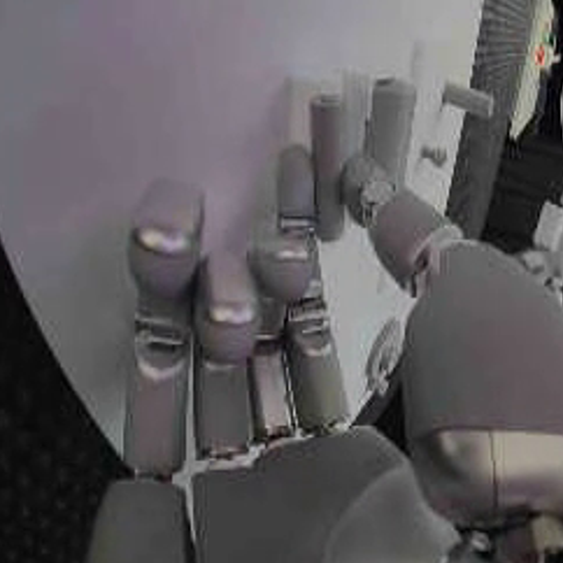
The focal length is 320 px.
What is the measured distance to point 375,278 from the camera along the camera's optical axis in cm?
26.0

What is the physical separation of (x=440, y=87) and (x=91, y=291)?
0.890ft

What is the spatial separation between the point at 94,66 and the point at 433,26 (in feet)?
0.72

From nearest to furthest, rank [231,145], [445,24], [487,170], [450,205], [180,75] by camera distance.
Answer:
1. [180,75]
2. [231,145]
3. [445,24]
4. [450,205]
5. [487,170]

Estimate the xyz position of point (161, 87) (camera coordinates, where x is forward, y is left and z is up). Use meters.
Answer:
(0.091, 0.041, 0.049)

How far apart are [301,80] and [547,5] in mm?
1571

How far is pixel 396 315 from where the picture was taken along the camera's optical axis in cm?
33.7

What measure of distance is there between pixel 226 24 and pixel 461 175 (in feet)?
1.22

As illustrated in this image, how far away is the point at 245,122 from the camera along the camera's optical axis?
11.8 cm

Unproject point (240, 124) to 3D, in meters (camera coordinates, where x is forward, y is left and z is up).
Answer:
(0.117, 0.017, 0.049)

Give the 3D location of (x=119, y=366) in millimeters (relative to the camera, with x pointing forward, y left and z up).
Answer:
(119, 66, -28)

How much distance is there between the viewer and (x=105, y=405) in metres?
0.12

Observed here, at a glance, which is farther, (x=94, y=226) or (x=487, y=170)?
(x=487, y=170)

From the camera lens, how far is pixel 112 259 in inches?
4.01

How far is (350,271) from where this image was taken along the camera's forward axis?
221 mm

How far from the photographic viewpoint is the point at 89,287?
3.90 inches

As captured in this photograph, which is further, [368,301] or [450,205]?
[450,205]

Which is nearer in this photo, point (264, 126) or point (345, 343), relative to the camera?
point (264, 126)

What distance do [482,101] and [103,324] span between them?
26.7cm

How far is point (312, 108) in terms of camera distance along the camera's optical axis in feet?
0.36

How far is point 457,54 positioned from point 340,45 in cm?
17.6

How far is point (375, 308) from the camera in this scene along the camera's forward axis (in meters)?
0.28

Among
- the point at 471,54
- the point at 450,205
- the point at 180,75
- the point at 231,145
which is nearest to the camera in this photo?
the point at 180,75
